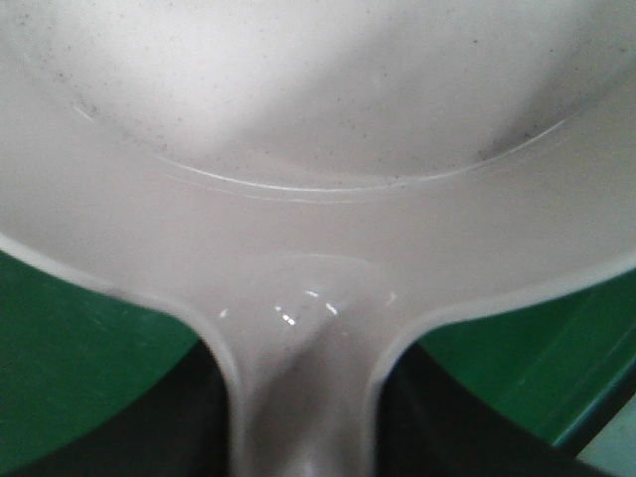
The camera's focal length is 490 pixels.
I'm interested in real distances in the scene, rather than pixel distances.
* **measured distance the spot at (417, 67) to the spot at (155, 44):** 7 cm
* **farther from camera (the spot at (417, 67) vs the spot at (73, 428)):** The spot at (73, 428)
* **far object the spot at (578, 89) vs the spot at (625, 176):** The spot at (578, 89)
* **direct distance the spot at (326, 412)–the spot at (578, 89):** 11 cm
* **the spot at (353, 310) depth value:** 10 cm
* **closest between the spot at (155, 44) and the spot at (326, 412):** The spot at (326, 412)
